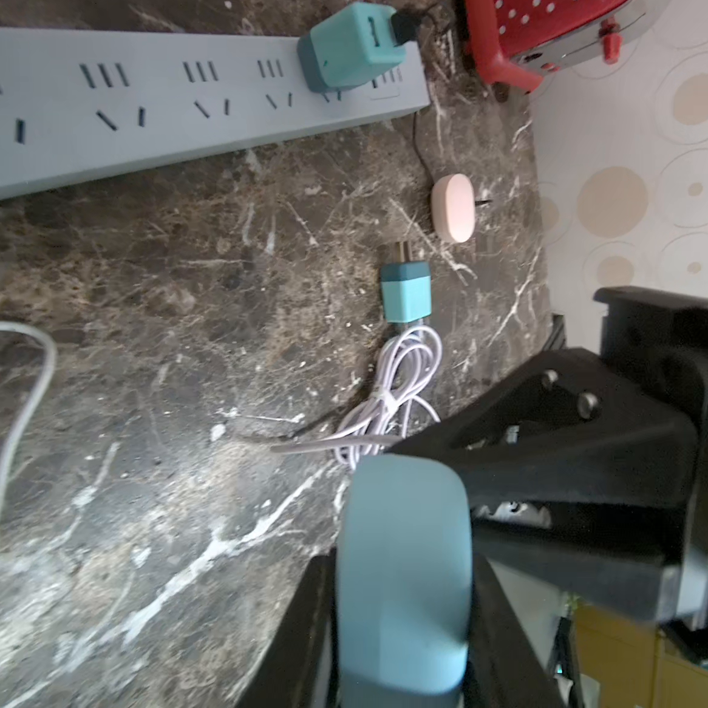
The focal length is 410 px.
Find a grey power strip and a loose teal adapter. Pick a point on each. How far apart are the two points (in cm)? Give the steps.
Grey power strip: at (133, 124), depth: about 16.4 cm
Loose teal adapter: at (404, 294), depth: about 32.4 cm
Difference in the image plane: about 12.0 cm
Depth difference = 32.4 - 16.4 = 16.0 cm
Total distance = sqrt(difference in the image plane^2 + depth difference^2) = sqrt(12.0^2 + 16.0^2) = 20.0 cm
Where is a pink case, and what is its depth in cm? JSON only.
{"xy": [453, 207], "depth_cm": 38.4}
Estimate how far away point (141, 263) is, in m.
0.195
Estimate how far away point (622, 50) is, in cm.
57.8
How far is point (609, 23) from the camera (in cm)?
39.7
